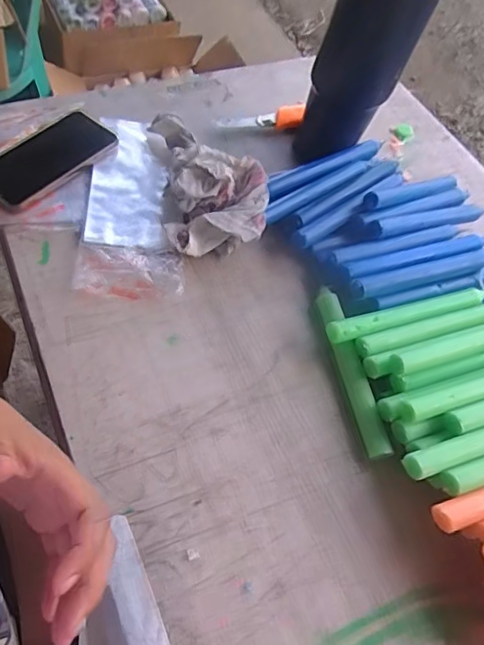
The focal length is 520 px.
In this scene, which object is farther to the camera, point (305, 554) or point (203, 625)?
point (305, 554)

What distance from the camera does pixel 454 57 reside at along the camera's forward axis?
7.501 feet

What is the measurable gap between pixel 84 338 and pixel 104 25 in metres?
1.36

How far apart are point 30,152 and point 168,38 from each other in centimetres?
111.7

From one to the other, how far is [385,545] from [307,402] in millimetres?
124

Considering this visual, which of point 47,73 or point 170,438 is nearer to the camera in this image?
point 170,438

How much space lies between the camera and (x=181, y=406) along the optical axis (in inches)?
17.32

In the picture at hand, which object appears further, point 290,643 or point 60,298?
point 60,298

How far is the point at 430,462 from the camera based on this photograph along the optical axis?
1.361ft

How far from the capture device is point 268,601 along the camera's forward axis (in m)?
0.38

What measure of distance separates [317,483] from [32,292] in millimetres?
305

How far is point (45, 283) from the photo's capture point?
47.2cm

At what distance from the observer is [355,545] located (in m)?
0.41

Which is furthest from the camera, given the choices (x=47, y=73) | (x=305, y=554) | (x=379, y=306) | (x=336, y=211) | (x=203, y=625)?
(x=47, y=73)

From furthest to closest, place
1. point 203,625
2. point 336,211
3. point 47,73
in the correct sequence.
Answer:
point 47,73
point 336,211
point 203,625

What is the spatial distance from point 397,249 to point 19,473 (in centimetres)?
42.6

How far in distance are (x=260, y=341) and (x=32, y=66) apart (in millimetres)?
1046

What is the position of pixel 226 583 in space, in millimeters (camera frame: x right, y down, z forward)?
(-14, 190, 374)

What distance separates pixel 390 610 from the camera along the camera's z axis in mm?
395

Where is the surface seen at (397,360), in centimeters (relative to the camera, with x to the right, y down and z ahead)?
(12.1, 3.2, 45.8)

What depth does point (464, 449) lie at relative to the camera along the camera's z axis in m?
0.43

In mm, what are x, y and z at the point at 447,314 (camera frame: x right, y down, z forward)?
(181, -6, 521)

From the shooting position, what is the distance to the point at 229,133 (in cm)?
65.5
